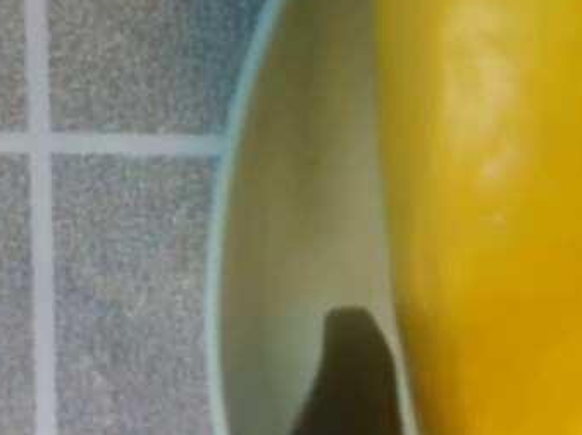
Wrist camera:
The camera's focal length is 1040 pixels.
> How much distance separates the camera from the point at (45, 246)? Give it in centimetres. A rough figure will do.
It's 14 centimetres away.
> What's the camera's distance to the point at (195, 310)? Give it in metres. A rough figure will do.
Depth: 0.15 metres.
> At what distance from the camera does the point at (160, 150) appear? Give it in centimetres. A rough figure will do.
The point at (160, 150) sits about 14 centimetres away.
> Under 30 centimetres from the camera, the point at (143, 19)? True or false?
true
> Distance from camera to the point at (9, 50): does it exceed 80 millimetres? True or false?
true
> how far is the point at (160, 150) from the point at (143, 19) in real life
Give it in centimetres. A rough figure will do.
About 2 centimetres apart.
